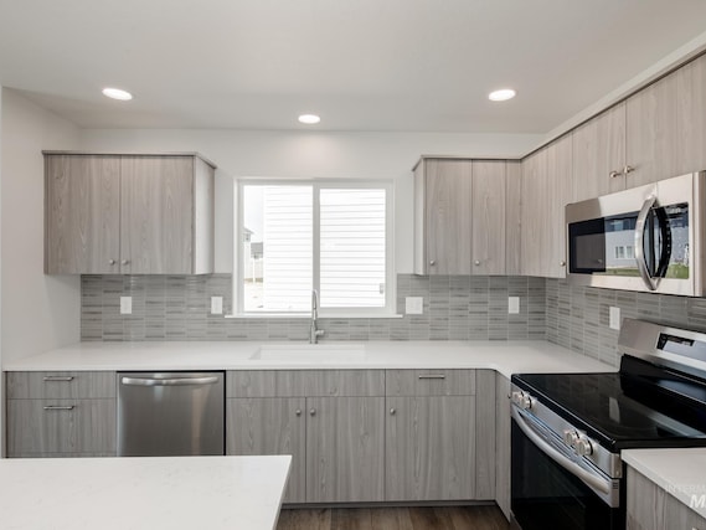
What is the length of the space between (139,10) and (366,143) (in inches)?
65.9

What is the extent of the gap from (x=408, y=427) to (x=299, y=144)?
2.00 meters

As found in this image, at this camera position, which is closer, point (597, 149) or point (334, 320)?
point (597, 149)

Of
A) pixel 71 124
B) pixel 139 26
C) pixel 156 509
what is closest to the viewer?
pixel 156 509

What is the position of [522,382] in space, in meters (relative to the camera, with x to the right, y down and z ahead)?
(0.78, 0.54, 1.92)

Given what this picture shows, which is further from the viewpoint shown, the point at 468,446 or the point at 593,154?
the point at 468,446

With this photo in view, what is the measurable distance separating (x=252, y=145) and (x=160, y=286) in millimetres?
1175

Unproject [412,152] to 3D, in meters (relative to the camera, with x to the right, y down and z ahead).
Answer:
(0.43, -0.81, 3.00)

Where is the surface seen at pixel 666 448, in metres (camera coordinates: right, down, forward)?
(0.94, 0.55, 1.24)

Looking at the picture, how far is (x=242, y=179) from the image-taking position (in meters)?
3.05

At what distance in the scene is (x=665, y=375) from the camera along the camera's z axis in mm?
1714

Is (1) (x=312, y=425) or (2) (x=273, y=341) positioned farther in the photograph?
(2) (x=273, y=341)

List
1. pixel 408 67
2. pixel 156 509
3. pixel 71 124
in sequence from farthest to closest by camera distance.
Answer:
pixel 71 124, pixel 408 67, pixel 156 509

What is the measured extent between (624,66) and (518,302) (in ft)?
5.20

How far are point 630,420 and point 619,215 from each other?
0.77 meters

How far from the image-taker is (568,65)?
78.3 inches

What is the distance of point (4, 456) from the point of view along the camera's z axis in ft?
7.51

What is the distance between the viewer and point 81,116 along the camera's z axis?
274cm

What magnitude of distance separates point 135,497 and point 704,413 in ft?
5.85

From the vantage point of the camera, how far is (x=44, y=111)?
261cm

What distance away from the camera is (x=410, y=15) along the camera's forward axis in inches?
62.8

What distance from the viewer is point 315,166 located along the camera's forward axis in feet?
9.84

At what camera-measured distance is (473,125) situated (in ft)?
9.43
